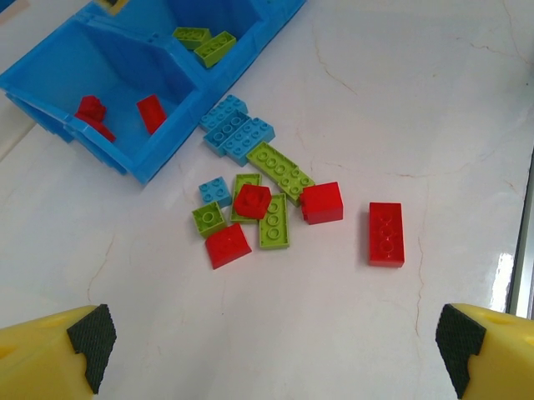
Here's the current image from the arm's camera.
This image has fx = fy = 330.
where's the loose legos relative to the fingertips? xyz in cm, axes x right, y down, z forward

[-1.0, -2.9, 26.1]

